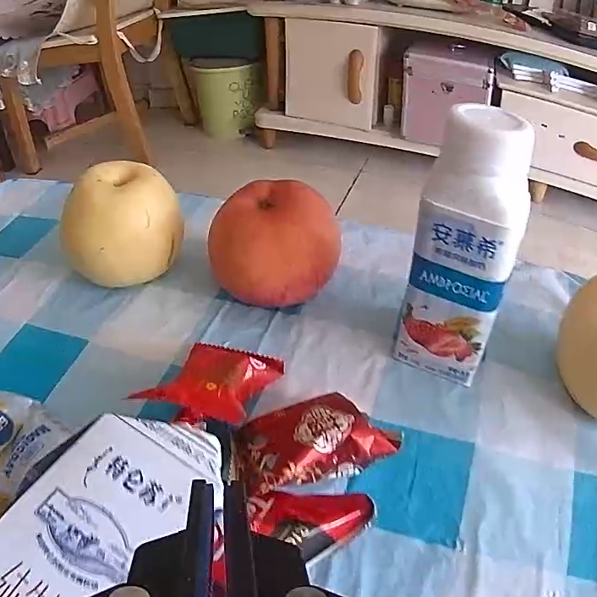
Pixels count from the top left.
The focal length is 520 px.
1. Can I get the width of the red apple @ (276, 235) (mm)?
74 mm.
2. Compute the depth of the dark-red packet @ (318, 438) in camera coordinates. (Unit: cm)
20.8 cm.
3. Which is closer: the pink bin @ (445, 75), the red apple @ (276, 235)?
The red apple.
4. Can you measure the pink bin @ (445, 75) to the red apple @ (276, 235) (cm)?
104.6 cm.
